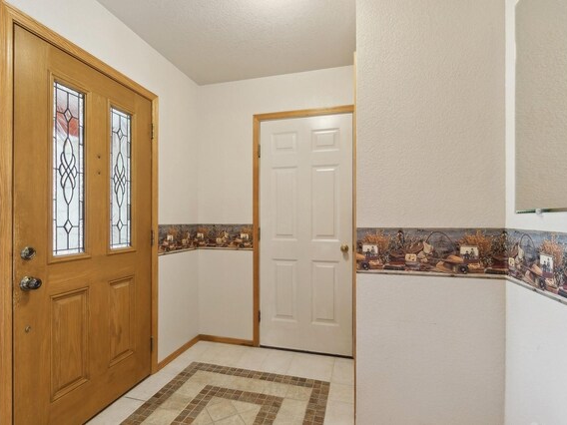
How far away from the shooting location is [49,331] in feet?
4.74

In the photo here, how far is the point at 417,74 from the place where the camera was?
145 centimetres

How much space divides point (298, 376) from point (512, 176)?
1.88 m

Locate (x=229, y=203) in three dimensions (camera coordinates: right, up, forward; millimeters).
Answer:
(-523, 91, 2765)

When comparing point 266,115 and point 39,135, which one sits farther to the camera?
point 266,115

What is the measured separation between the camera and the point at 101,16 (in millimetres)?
1741

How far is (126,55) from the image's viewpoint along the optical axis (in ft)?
6.39

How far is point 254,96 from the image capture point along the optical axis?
272 centimetres

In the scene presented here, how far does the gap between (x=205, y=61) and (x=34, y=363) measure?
91.2 inches

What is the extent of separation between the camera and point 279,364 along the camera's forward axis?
237 cm

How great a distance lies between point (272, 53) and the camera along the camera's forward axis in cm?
231

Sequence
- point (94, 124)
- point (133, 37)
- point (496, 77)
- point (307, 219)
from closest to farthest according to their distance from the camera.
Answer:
point (496, 77)
point (94, 124)
point (133, 37)
point (307, 219)

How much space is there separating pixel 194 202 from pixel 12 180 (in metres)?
1.55

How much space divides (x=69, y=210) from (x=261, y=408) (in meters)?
1.63

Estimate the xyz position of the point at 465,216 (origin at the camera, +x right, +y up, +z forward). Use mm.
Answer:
(875, -21, 1420)

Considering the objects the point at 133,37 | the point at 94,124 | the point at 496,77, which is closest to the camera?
the point at 496,77

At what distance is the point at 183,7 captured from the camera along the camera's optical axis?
5.83ft

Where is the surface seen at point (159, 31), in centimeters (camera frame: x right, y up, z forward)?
(-87, 127, 201)

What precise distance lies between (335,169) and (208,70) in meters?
1.43

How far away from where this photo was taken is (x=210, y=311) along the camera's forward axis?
2802 mm

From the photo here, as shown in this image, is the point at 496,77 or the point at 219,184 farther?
the point at 219,184

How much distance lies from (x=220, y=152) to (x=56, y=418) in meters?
2.18

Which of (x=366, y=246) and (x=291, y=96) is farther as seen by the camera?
(x=291, y=96)
